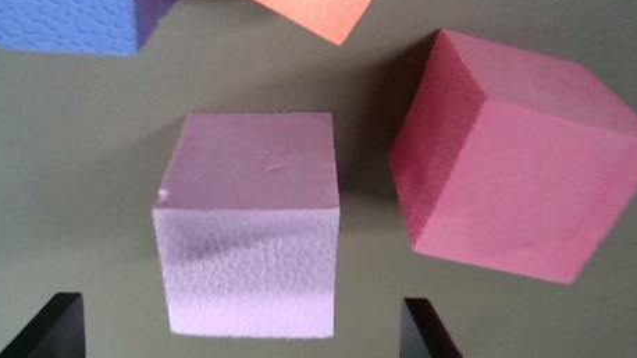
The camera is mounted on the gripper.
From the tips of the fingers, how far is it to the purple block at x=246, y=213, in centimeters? Looks like 3.4 centimeters.
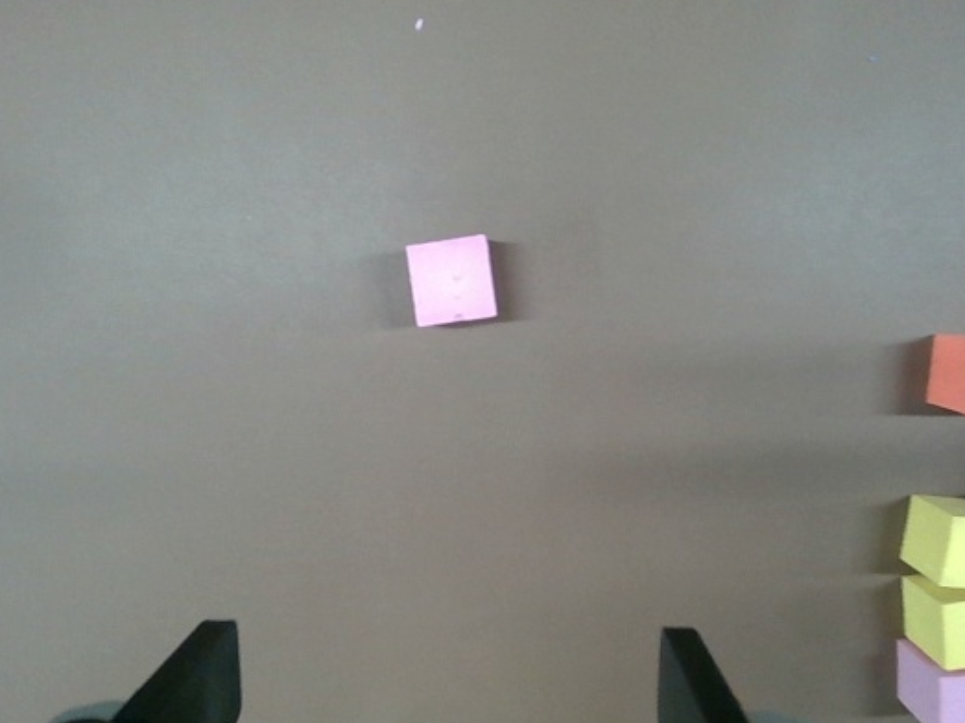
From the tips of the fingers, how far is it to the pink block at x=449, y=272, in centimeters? Looks like 40.5 centimeters.
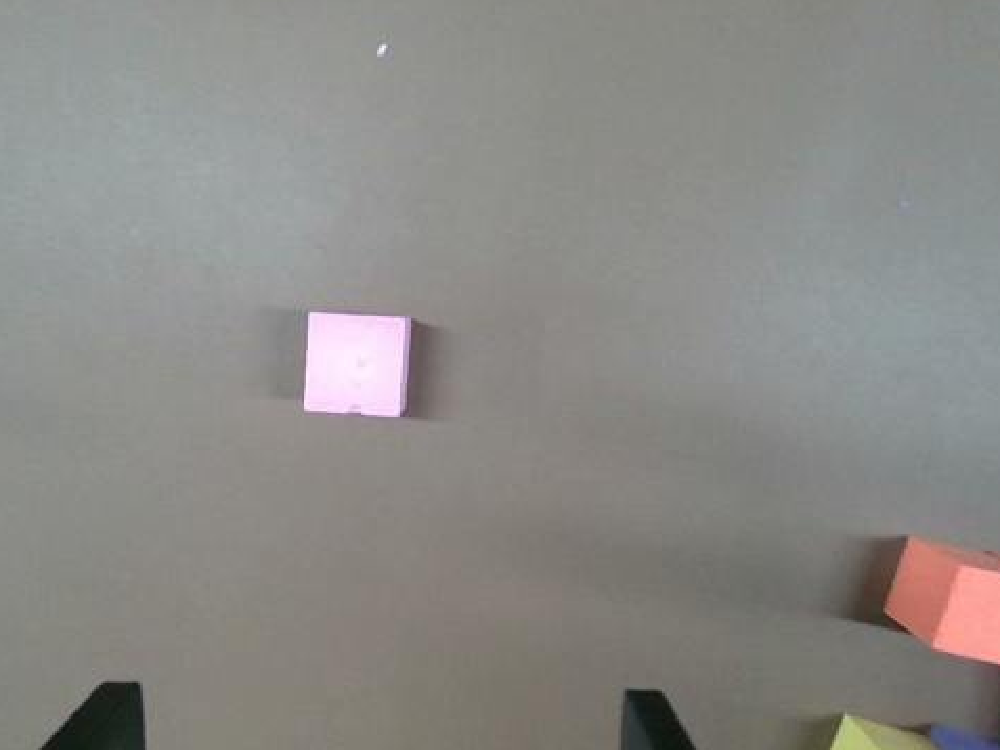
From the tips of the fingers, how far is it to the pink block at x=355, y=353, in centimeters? Looks like 36.0 centimeters.
